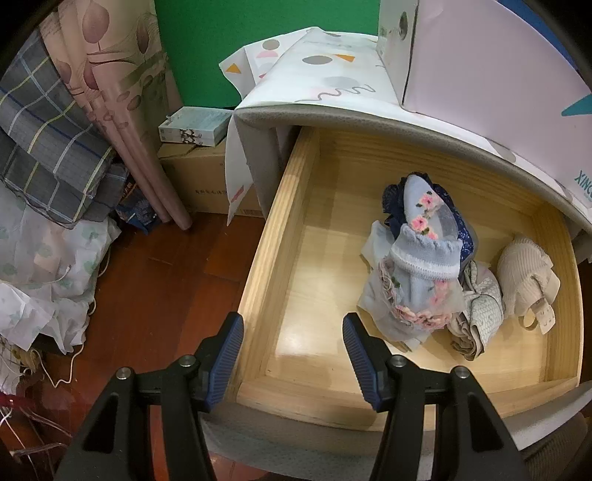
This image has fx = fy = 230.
Which has the larger depth value, the point at (285, 254) or the point at (192, 291)?
(a) the point at (285, 254)
(b) the point at (192, 291)
Answer: (b) the point at (192, 291)
Work out how far the point at (184, 242) is from the camera's viewpoint.
(a) 1705 mm
(b) 385 mm
(c) 1038 mm
(d) 632 mm
Answer: (d) 632 mm
Which is closer: the point at (322, 324), the point at (259, 310)?
(a) the point at (322, 324)
(b) the point at (259, 310)
Answer: (b) the point at (259, 310)
Compare the depth of the point at (108, 228) and the point at (368, 131). Which is farther?
(a) the point at (108, 228)
(b) the point at (368, 131)
Answer: (a) the point at (108, 228)
Let me check the distance from the point at (192, 291) to the point at (368, 131).
(a) 1190 mm
(b) 567 mm
Answer: (b) 567 mm
